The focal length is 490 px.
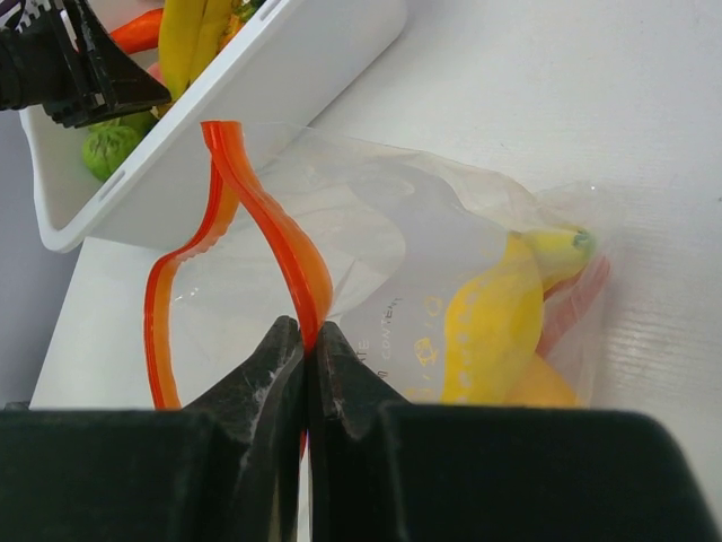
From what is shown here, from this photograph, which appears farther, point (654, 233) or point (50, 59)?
point (50, 59)

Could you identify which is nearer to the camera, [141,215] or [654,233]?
[654,233]

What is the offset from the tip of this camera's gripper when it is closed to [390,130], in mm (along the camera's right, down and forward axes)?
(44, -149, 309)

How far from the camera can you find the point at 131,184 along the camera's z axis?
0.404 m

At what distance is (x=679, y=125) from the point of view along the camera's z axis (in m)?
0.348

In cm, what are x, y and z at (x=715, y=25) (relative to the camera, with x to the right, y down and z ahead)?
(24.0, -16.7, 35.2)

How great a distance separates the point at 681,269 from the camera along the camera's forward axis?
329 millimetres

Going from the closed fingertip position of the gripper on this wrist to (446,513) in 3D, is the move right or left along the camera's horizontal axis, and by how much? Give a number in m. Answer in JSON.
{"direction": "right", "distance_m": 0.022}

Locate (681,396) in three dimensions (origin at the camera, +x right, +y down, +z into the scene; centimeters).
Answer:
(19.4, 7.6, 31.3)

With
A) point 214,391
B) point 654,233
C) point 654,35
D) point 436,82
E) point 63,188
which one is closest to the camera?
point 214,391

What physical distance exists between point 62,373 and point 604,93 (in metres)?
0.690

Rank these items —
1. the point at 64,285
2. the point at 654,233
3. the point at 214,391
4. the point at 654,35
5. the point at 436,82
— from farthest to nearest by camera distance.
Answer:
the point at 64,285, the point at 436,82, the point at 654,35, the point at 654,233, the point at 214,391

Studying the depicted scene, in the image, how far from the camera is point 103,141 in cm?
52.9

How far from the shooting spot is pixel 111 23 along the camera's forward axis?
56.5cm

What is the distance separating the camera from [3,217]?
0.617 meters

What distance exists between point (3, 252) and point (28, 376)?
0.193 meters

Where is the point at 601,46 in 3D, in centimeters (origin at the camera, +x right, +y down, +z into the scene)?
(18.2, -17.0, 38.4)

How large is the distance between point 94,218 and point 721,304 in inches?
18.55

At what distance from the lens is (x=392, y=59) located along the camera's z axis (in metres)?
0.475

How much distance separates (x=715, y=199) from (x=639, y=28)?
0.464 feet

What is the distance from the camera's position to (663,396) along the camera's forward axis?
1.042ft

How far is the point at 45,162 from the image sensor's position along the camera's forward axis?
19.69 inches

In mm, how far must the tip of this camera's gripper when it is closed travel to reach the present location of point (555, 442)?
118

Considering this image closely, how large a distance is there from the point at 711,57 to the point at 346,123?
11.19 inches

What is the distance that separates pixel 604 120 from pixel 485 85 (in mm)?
100

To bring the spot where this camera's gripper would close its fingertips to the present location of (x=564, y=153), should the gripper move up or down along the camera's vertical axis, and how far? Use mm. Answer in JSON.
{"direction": "up", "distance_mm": 106}

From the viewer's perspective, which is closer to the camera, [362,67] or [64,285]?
[362,67]
